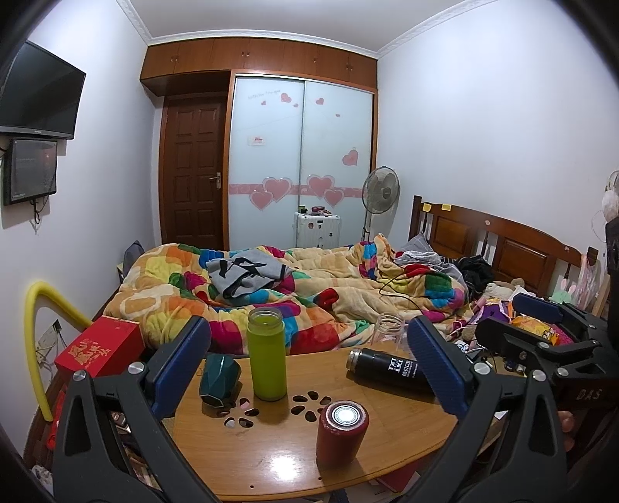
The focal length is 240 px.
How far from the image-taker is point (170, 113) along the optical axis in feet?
7.088

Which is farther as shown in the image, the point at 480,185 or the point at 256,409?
the point at 480,185

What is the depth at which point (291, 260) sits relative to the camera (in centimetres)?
135.2

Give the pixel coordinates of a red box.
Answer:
(98, 350)

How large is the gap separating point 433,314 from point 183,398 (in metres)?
0.912

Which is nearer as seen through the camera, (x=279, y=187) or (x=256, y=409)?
(x=256, y=409)

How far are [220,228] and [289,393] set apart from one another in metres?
2.609

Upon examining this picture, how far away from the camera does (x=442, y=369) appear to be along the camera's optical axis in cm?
8.1

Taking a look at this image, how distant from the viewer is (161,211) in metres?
2.485

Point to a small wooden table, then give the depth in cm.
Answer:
(387, 433), 30.2 cm

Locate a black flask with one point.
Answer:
[391,369]

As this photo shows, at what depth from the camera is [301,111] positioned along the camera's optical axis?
2.080 metres

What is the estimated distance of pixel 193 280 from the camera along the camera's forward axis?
1004 millimetres

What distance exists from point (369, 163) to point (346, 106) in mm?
671

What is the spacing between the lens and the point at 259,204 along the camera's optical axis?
2267 mm

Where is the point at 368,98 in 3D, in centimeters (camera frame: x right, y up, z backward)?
(65.0, 167.9, -217.9)

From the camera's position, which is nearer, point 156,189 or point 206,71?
point 206,71

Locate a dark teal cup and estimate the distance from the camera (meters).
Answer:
(219, 379), 0.349 meters

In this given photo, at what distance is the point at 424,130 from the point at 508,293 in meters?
1.411

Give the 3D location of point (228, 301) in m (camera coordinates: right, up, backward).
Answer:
(-0.311, -0.195, -0.863)

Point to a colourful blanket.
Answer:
(290, 293)

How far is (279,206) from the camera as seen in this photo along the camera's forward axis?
2318 millimetres

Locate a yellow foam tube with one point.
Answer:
(30, 349)
